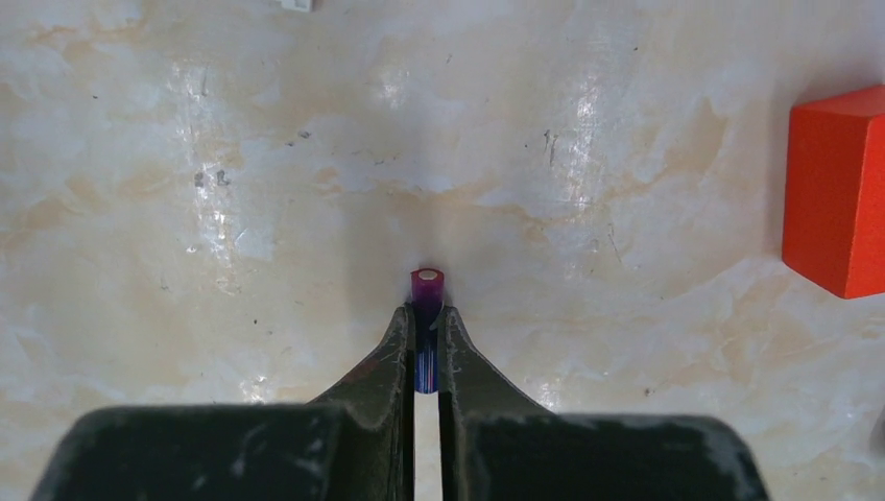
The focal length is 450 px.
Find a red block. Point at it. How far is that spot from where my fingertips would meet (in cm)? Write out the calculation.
Where the fingertips would meet: pixel (430, 316), depth: about 14.9 cm
Red block: pixel (834, 213), depth: about 11.9 cm
Ahead = object depth - fingertip depth = 11.9 - 14.9 = -3.0 cm
Right of the fingertips: about 10.8 cm
Down from the fingertips: about -3.1 cm
Straight-line distance = sqrt(ahead^2 + right^2 + down^2) = sqrt((-3.0)^2 + 10.8^2 + (-3.1)^2) = 11.6 cm
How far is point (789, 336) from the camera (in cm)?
15.6
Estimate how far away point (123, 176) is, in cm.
13.1
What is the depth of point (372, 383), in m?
0.085
